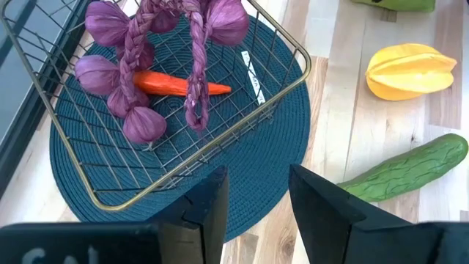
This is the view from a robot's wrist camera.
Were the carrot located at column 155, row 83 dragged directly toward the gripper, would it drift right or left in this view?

Right

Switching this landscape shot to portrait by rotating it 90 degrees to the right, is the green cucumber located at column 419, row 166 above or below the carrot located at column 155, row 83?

Below

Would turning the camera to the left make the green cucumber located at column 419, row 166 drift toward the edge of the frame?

Yes

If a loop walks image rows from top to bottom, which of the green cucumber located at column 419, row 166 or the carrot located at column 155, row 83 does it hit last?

The green cucumber

